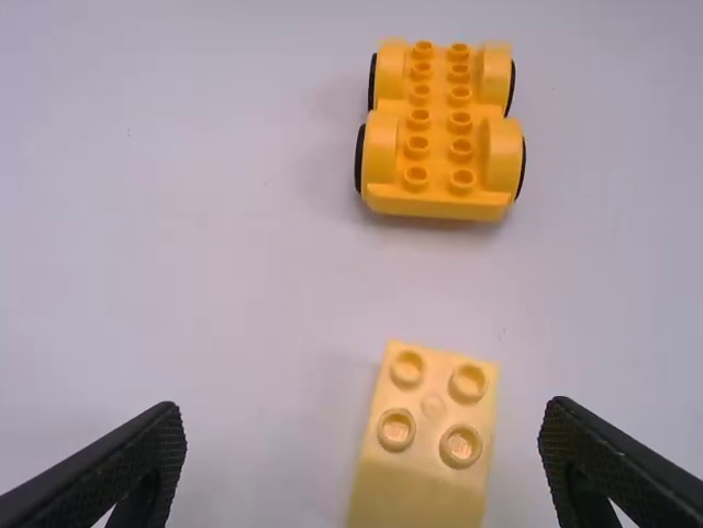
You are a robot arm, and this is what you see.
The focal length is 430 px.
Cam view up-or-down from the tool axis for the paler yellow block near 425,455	down
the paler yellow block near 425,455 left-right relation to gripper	right
